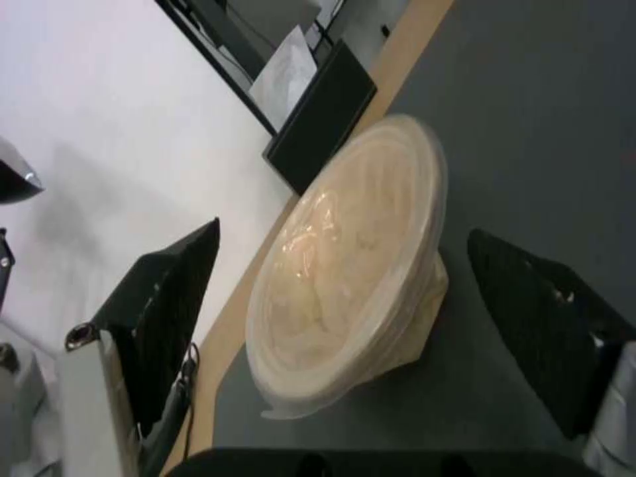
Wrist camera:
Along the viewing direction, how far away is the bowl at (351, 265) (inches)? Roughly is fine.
~10 inches
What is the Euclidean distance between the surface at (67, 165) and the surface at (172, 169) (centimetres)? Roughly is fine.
~18 centimetres
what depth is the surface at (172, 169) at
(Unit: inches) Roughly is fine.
~25 inches
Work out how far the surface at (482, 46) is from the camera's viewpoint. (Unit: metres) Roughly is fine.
~0.32 metres
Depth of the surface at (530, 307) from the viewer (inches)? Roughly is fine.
~4 inches
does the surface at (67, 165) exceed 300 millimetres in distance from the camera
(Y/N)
Y
